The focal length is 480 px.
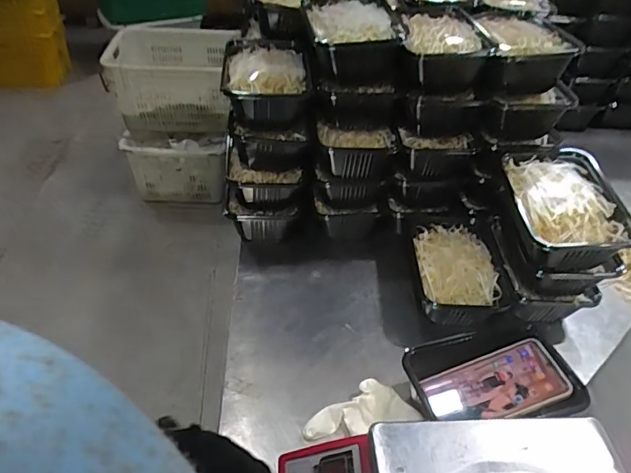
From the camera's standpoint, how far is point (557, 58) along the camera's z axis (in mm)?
618

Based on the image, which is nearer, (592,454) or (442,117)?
(592,454)

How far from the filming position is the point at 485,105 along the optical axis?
65.3 centimetres

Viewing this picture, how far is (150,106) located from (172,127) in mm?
157

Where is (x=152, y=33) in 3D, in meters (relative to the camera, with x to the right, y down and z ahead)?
(-0.703, -0.875, 2.072)

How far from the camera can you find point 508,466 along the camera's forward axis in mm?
415

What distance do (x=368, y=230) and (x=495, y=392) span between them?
323 millimetres

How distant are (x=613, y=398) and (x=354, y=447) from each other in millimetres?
276

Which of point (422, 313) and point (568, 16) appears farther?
point (568, 16)

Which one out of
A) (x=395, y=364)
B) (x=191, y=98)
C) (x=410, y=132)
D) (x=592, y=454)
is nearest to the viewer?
(x=592, y=454)

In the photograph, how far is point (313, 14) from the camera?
674mm

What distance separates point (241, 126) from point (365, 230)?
25.9cm

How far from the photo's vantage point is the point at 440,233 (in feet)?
2.371

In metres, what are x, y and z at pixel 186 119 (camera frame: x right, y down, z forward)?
(-0.545, -0.497, 2.039)

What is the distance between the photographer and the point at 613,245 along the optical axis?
534mm

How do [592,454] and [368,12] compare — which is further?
[368,12]

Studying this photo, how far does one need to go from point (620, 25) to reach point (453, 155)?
22.59 inches

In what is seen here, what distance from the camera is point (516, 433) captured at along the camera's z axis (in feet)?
1.430

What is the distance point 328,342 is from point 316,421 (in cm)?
12.1

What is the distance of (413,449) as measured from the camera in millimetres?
423

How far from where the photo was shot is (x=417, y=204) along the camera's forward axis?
762 millimetres

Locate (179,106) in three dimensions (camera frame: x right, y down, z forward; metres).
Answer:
(-0.564, -0.542, 2.004)

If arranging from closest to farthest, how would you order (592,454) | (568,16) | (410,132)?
1. (592,454)
2. (410,132)
3. (568,16)
